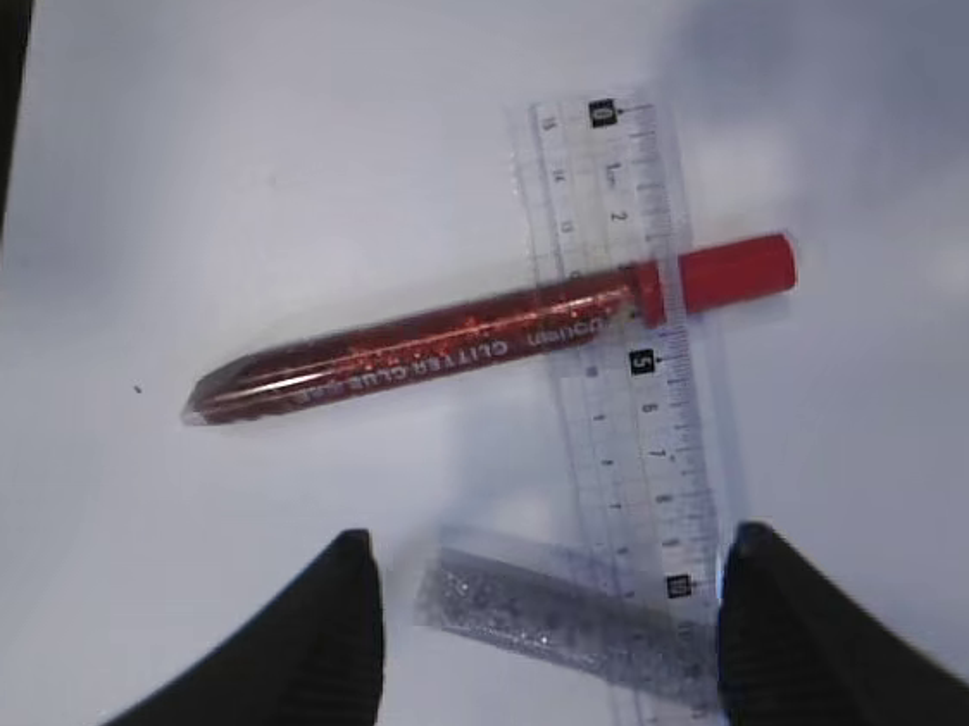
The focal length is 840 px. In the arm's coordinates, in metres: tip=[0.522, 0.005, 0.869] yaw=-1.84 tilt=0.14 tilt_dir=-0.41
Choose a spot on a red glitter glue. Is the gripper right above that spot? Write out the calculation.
Red glitter glue: at (490, 331)
Going straight down, the gripper lands at: (534, 388)
Gap right in the image ~ -0.010 m
Gap up in the image ~ 0.016 m
Image right, in the arm's axes = (cos(yaw), sin(yaw)) = (cos(-1.84), sin(-1.84)) = (-0.266, -0.964)
Image up, in the arm's axes = (-sin(yaw), cos(yaw)) = (0.964, -0.266)
Move = gap right * image right + gap up * image up = -0.010 * (-0.266, -0.964) + 0.016 * (0.964, -0.266) = (0.018, 0.005) m
Goal = tip + move = (0.522, 0.005) + (0.018, 0.005) = (0.540, 0.010) m
Length of the move = sqrt(0.018**2 + 0.005**2) = 0.019 m
Lined up (within 0.02 m)? 0.019 < 0.02, so yes
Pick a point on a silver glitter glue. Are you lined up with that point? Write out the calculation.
Silver glitter glue: at (561, 621)
Going straight down, the gripper lands at: (534, 388)
Gap right in the image ~ 0.006 m
Gap up in the image ~ -0.050 m
Image right, in the arm's axes = (cos(yaw), sin(yaw)) = (cos(-1.84), sin(-1.84)) = (-0.266, -0.964)
Image up, in the arm's axes = (-sin(yaw), cos(yaw)) = (0.964, -0.266)
Move = gap right * image right + gap up * image up = 0.006 * (-0.266, -0.964) + (-0.050) * (0.964, -0.266) = (-0.050, 0.008) m
Goal = tip + move = (0.522, 0.005) + (-0.050, 0.008) = (0.472, 0.013) m
Length of the move = sqrt((-0.050)**2 + 0.008**2) = 0.051 m
Lined up (within 0.02 m)? 0.051 >= 0.02, so no
